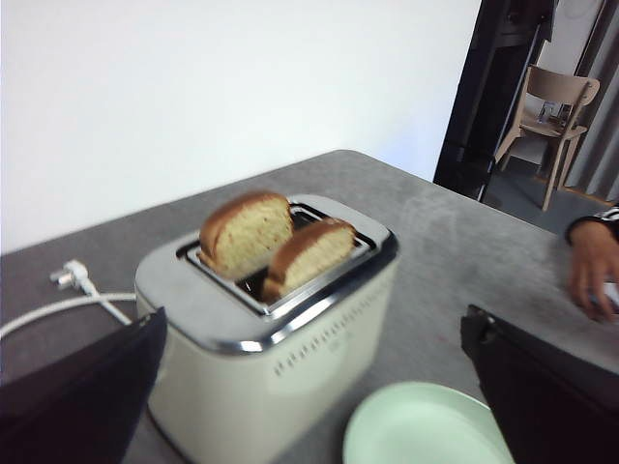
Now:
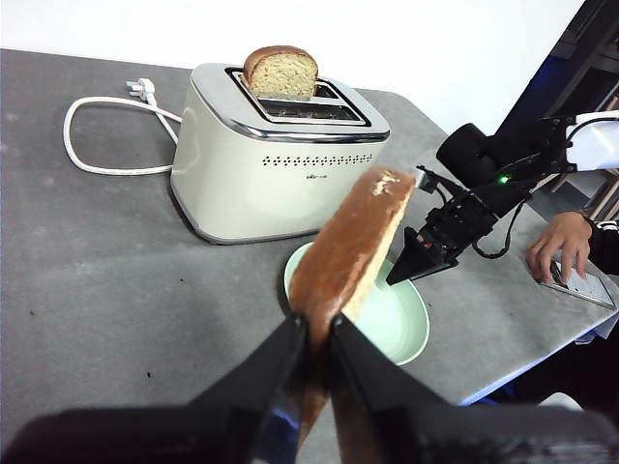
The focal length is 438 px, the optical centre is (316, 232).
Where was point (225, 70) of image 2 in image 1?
[177, 254]
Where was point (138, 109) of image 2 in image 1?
[76, 307]
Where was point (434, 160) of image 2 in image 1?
[417, 212]
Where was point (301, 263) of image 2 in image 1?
moved
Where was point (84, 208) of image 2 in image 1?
out of view
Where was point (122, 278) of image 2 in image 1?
out of view
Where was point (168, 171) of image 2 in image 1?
hidden
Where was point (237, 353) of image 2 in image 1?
out of view
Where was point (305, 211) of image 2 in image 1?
[335, 379]
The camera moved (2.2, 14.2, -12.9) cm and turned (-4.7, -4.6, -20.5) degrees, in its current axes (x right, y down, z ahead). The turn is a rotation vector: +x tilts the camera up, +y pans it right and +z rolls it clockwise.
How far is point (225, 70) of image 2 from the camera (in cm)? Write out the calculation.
In image 1: (177, 254)
Lens distortion: small
With the camera's turn undone = (177, 254) rotated by (4.7, 4.6, 20.5) degrees = (221, 176)
Parallax in y = 176 - 70 = 106 px
Pixels from centre = 176 - 232 = -56 px
Depth = (focal length * move down - pixels from centre * move ahead) / parallax = (438 * 14.2 - (-56) * (-12.9)) / 106 = (6219.6 - 722.4) / 106 = 5497.2 / 106 = 51.9 cm
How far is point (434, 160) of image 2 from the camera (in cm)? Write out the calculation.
In image 1: (417, 212)
Lens distortion: small
With the camera's turn undone = (417, 212) rotated by (4.7, 4.6, 20.5) degrees = (462, 220)
Parallax in y = 220 - 160 = 60 px
Pixels from centre = 220 - 232 = -12 px
Depth = (focal length * move down - pixels from centre * move ahead) / parallax = (438 * 14.2 - (-12) * (-12.9)) / 60 = (6219.6 - 154.8) / 60 = 6064.8 / 60 = 101.1 cm
